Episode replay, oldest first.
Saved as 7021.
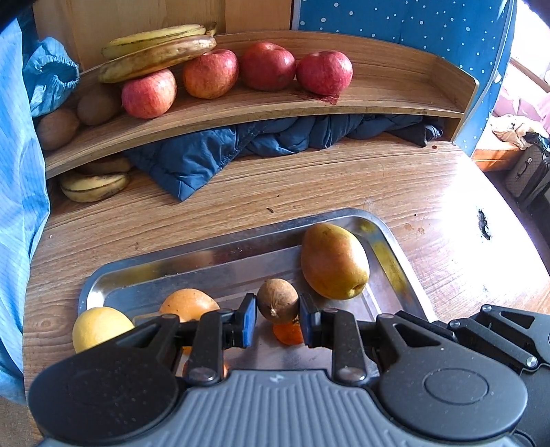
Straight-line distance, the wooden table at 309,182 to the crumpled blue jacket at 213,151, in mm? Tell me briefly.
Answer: Looks like 115 millimeters.
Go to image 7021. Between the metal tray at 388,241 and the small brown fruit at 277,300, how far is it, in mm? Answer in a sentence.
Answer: That's roughly 147 millimeters.
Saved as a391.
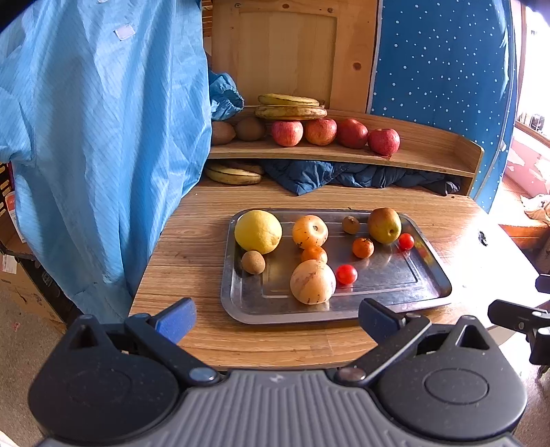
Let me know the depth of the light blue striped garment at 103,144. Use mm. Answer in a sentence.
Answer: The light blue striped garment at 103,144 sits about 228 millimeters away.
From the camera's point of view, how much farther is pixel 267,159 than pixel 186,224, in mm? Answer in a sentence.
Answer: The gap is 114 millimeters.
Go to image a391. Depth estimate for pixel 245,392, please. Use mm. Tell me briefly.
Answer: Roughly 54 millimeters.
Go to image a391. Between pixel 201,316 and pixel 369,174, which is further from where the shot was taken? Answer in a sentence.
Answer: Pixel 369,174 is deeper.
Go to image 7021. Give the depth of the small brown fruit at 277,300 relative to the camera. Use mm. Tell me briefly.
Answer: Maybe 136 millimeters.
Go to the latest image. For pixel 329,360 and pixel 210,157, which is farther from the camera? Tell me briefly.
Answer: Pixel 210,157, by depth.
